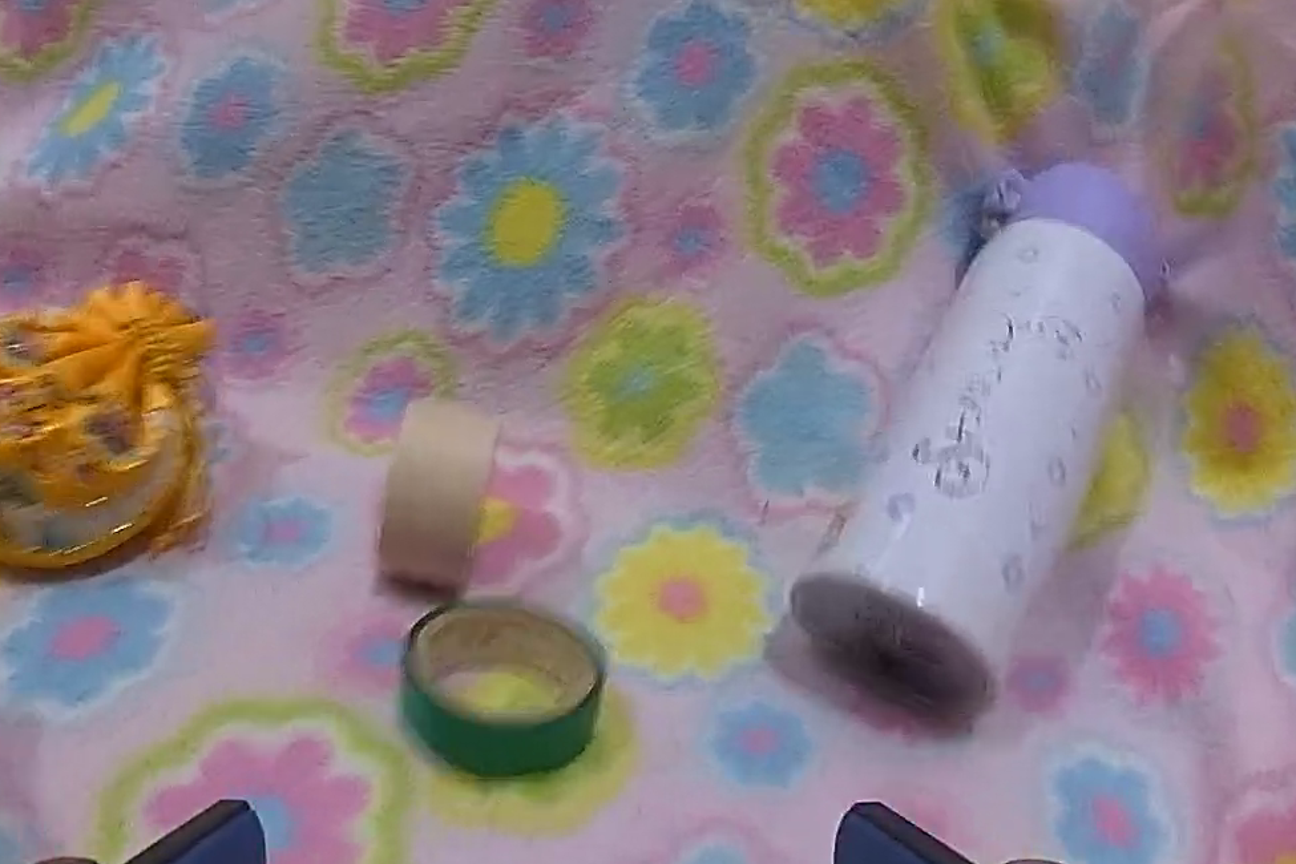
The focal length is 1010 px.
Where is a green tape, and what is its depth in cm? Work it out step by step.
Pixel: (504, 686)
Edges: (400, 689), (604, 689)
Size in pixels = 604 - 400 = 204 px
Physical size: about 4.6 cm
Distance from the camera = focal length * physical size / size in pixels = 1010 * 4.6 / 204 = 22.8 cm
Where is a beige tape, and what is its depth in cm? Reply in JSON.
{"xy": [437, 493], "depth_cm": 24.0}
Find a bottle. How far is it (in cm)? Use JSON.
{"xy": [986, 453], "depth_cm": 22.9}
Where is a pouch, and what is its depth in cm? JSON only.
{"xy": [69, 447], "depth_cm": 23.2}
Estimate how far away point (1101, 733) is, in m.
0.243
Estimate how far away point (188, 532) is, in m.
0.267
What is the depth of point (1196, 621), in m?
0.250
